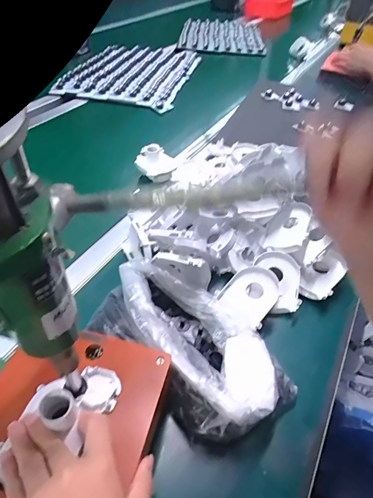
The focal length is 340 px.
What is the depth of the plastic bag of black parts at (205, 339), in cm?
39.9
